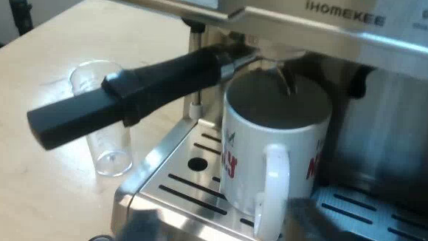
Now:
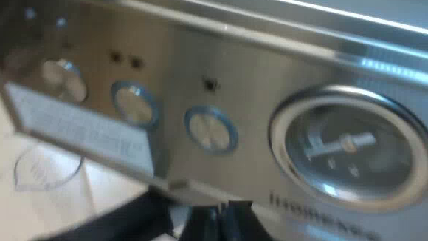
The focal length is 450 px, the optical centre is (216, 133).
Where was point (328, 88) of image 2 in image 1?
out of view
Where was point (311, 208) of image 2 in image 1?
[336, 5]
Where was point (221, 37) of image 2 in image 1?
out of view
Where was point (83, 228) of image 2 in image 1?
[156, 63]
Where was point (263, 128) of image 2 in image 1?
out of view
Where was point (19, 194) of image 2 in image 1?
hidden
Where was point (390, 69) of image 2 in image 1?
out of view
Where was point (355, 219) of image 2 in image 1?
[366, 6]
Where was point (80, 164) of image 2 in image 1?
hidden
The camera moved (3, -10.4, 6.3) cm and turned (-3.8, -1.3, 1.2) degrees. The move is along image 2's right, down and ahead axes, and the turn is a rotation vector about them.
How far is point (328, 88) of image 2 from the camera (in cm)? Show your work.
Same point in image 1: out of view, so can't triangulate
Estimated depth: about 11.8 cm
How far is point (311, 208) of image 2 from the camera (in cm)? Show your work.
Same point in image 1: (336, 5)
Lens distortion: small
With the camera's turn undone = (336, 5) rotated by (3.8, 1.3, -1.2) degrees = (347, -32)
Disparity in y = -32 - 208 = -240 px
Pixels from centre = -32 - 133 = -165 px
Depth = (focal length * move down - pixels from centre * move ahead) / disparity = (450 * (-10.4) - (-165) * 6.3) / (-240) = (-4680 - (-1039.5)) / (-240) = -3640.5 / (-240) = 15.2 cm
